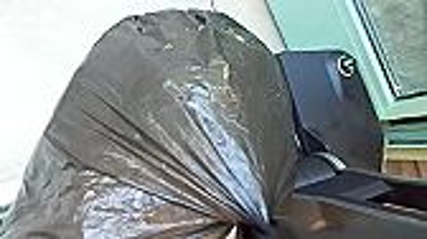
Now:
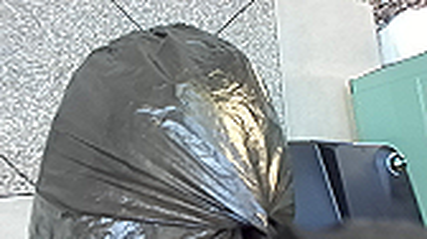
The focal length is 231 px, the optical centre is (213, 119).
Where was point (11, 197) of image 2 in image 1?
out of view
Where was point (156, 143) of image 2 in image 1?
moved
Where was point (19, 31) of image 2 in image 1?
out of view
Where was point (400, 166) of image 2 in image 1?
[350, 64]
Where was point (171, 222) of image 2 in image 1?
moved
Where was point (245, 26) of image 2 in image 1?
out of view
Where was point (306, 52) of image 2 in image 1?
out of view
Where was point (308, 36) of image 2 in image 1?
out of view
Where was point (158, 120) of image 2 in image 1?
moved
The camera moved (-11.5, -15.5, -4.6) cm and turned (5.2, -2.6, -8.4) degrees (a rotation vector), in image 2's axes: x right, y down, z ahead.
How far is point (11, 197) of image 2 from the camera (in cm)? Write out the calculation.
Match in image 1: out of view, so can't triangulate
Depth ≈ 60.7 cm
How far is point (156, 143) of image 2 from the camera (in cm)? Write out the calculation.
Match in image 1: it moved, so can't triangulate
Depth ≈ 13.6 cm
